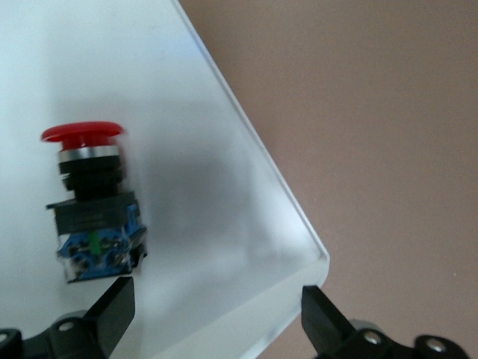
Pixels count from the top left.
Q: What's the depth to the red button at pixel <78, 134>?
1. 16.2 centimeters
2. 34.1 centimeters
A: 1.
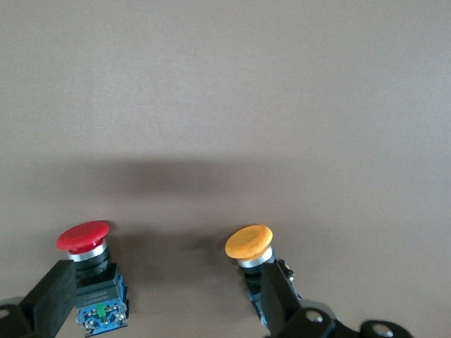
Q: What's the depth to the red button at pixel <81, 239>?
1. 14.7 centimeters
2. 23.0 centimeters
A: 2.
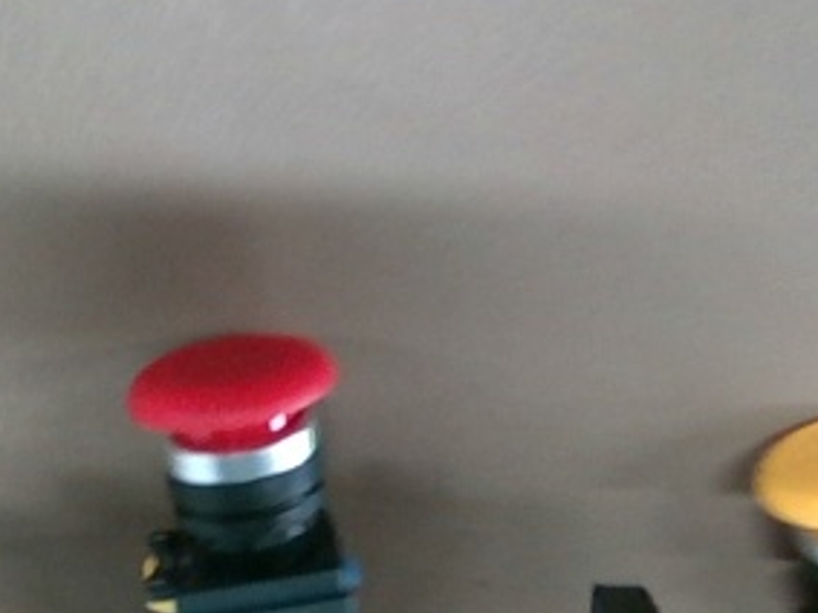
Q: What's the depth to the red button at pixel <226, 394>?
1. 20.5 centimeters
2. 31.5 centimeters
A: 1.
